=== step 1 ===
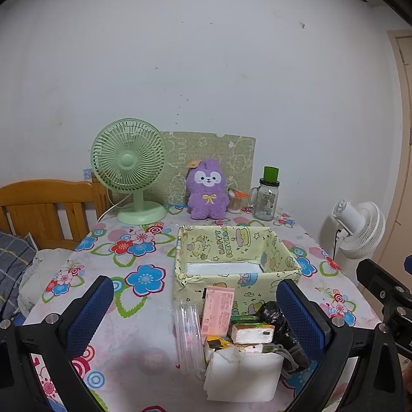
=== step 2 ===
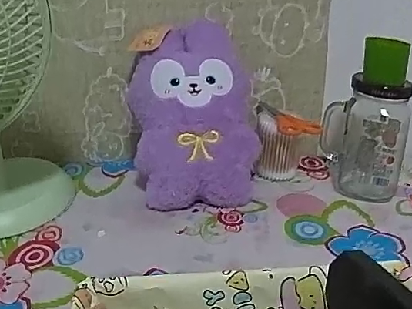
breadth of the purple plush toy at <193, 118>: 14 cm
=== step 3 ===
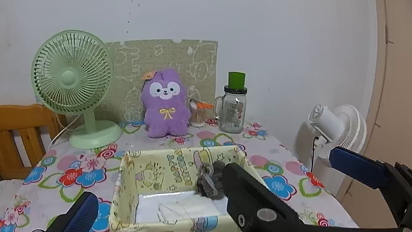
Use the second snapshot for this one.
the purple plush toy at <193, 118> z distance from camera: 50 cm
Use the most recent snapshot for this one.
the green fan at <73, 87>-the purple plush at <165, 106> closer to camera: the green fan
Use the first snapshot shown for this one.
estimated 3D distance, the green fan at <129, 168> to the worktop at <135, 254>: 23 cm
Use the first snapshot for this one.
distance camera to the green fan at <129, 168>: 49 cm
